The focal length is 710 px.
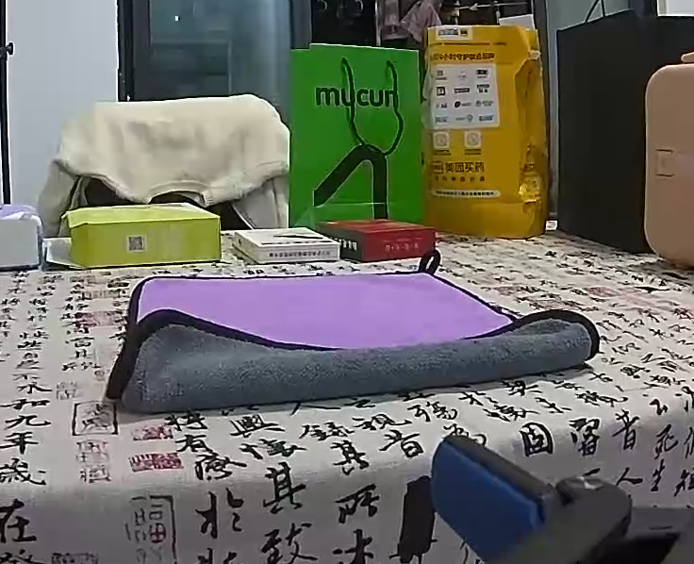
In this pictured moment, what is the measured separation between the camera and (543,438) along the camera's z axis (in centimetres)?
34.0

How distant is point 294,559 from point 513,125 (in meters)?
0.820

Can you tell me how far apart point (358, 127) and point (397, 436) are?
690mm

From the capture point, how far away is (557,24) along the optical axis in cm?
280.7

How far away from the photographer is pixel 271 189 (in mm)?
1806

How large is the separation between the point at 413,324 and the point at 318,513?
0.247 meters

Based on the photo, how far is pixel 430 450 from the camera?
32.0 cm

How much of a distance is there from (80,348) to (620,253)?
2.358ft

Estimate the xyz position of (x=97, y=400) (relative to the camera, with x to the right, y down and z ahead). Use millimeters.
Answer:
(-134, 65, 362)

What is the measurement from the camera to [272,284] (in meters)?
0.661

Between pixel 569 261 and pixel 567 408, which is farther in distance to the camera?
pixel 569 261

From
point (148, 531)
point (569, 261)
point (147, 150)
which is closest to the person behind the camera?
point (148, 531)

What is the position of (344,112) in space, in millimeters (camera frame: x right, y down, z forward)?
(1, -231, 952)

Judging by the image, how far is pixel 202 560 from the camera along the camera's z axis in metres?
0.285

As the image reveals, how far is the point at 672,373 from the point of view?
16.55 inches

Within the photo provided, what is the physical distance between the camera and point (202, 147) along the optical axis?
1.725 m

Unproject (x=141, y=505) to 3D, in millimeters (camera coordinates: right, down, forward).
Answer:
(-82, 93, 274)

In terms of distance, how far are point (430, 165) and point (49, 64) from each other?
1567 mm

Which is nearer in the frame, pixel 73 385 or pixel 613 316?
pixel 73 385

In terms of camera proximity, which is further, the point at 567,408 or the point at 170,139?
the point at 170,139

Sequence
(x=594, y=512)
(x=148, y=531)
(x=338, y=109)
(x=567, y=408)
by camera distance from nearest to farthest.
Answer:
(x=594, y=512) < (x=148, y=531) < (x=567, y=408) < (x=338, y=109)

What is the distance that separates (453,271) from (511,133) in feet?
1.096

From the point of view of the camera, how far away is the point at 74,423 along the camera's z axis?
0.330 m
